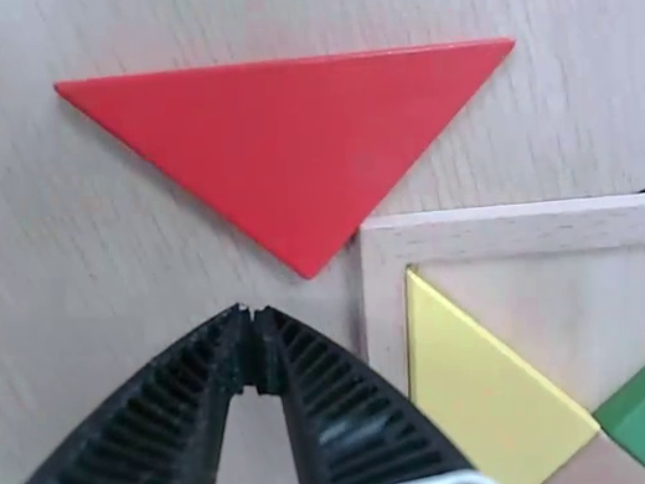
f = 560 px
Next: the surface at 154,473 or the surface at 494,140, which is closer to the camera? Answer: The surface at 154,473
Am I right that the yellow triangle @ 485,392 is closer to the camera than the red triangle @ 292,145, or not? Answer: No
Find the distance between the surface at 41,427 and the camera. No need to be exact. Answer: 143 mm
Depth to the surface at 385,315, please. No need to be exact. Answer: 137 mm
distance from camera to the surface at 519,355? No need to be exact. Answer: 142 mm
